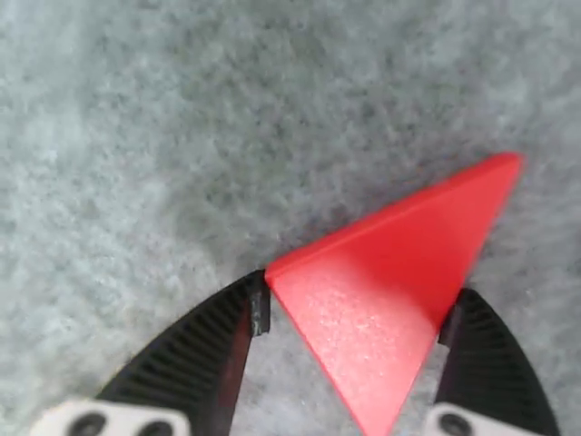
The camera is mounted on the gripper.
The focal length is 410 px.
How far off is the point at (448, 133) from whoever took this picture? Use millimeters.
Around 106 millimeters.
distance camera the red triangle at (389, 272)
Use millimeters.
It's 110 millimeters away.
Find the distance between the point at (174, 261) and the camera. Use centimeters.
It's about 13 centimeters away.
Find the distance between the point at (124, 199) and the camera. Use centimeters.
Its depth is about 12 centimeters.
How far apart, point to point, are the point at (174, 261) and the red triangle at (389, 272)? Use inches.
~3 inches
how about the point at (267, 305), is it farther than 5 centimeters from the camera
Yes.
